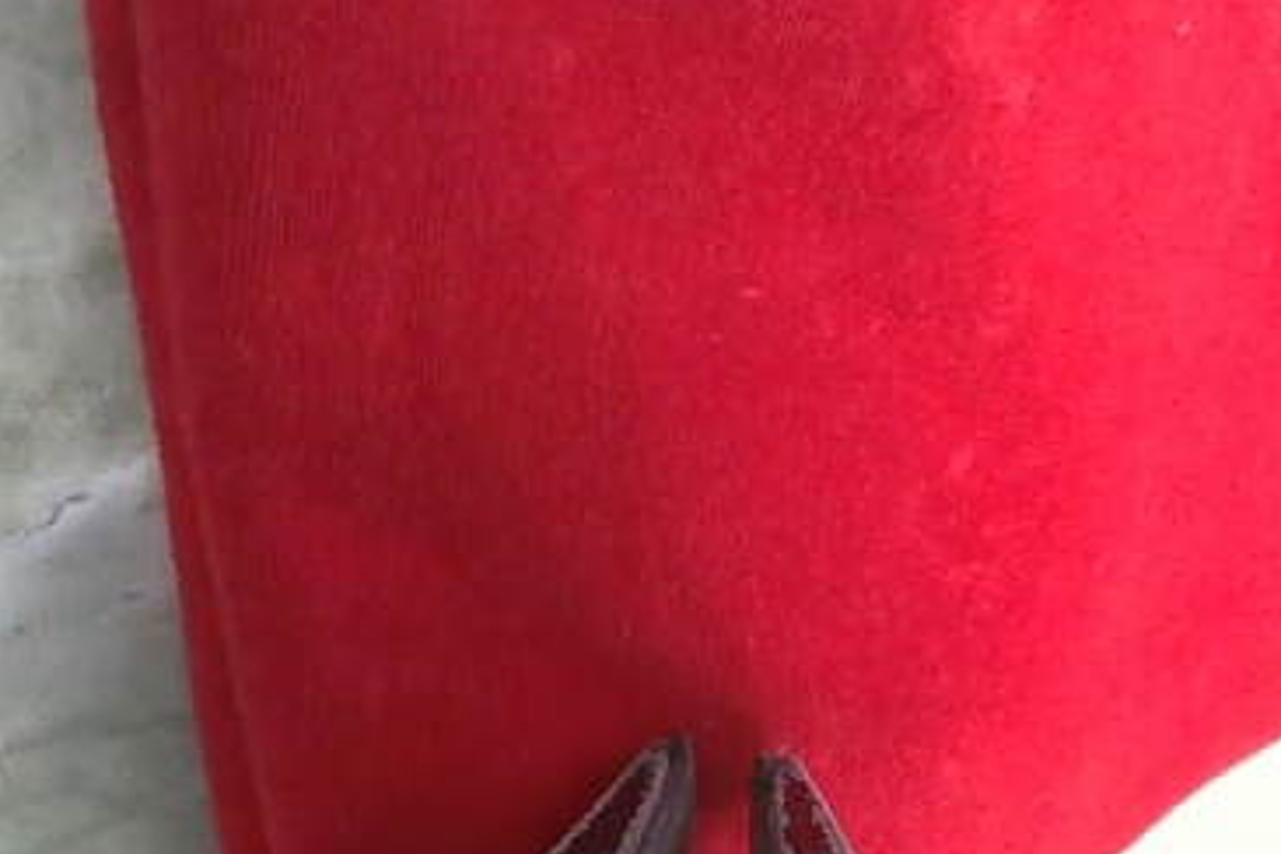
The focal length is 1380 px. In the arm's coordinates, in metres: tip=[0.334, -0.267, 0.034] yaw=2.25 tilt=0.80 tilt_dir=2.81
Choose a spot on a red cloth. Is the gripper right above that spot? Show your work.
Red cloth: pixel (876, 274)
Going straight down, the gripper lands at: (670, 744)
Offset right in the image ≈ 0.028 m
Offset up in the image ≈ 0.049 m
Image right, in the arm's axes = (cos(yaw), sin(yaw)) = (cos(2.25), sin(2.25)) = (-0.628, 0.778)
Image up, in the arm's axes = (-sin(yaw), cos(yaw)) = (-0.778, -0.628)
Move = offset right × image right + offset up × image up = 0.028 × (-0.628, 0.778) + 0.049 × (-0.778, -0.628) = (-0.056, -0.009) m
Goal = tip + move = (0.334, -0.267) + (-0.056, -0.009) = (0.278, -0.276) m
Length of the move = √((-0.056)² + (-0.009)²) = 0.057 m
Lined up (within 0.02 m)? 0.057 ≥ 0.02, so no
